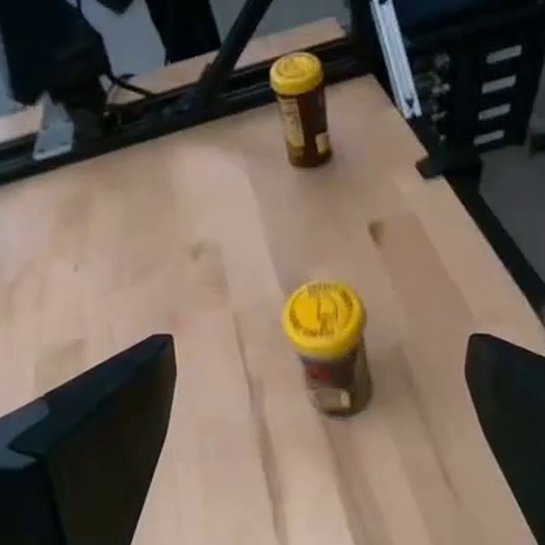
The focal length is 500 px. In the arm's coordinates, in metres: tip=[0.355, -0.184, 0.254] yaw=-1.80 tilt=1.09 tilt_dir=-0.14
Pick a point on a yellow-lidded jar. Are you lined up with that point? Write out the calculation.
Yellow-lidded jar: at (324, 315)
Spot straight below the gripper: below the picture
Error right in the picture: about -0.005 m
Error up in the picture: about 0.120 m
Picture right, in the arm's axes = (cos(yaw), sin(yaw)) = (cos(-1.80), sin(-1.80)) = (-0.227, -0.974)
Picture up, in the arm's axes = (-sin(yaw), cos(yaw)) = (0.974, -0.227)
Move = error right * picture right + error up * picture up = -0.005 * (-0.227, -0.974) + 0.120 * (0.974, -0.227) = (0.118, -0.022) m
Goal = tip + move = (0.355, -0.184) + (0.118, -0.022) = (0.473, -0.206) m
Length of the move = sqrt(0.118^2 + (-0.022)^2) = 0.120 m
Lined up (within 0.02 m)? 0.120 >= 0.02, so no
